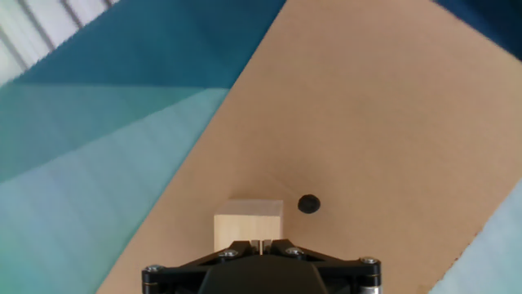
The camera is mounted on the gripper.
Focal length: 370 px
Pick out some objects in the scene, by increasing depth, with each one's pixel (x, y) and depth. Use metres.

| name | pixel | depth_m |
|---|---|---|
| wooden block | [242, 219] | 0.326 |
| black round disc | [308, 203] | 0.380 |

